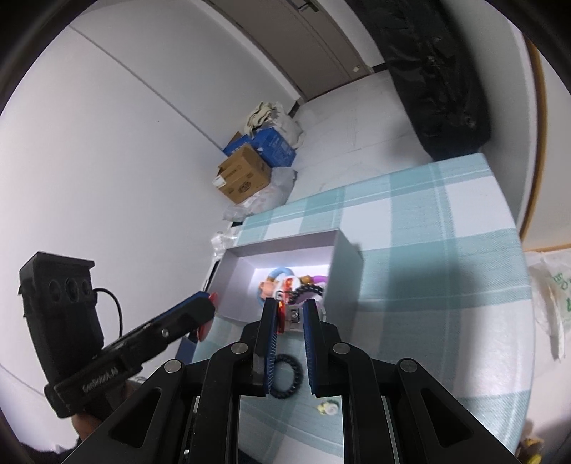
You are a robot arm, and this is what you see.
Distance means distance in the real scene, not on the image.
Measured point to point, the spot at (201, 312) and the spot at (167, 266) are 103 centimetres apart.
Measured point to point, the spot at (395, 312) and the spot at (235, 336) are 22 centimetres apart.
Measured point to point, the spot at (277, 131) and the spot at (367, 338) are 147 centimetres apart.
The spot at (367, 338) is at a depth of 18 centimetres.
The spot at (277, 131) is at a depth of 135 centimetres.
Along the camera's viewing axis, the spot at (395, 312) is 18 centimetres out.
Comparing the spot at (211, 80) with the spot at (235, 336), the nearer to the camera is the spot at (235, 336).
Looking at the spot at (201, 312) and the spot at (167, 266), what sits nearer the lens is the spot at (201, 312).
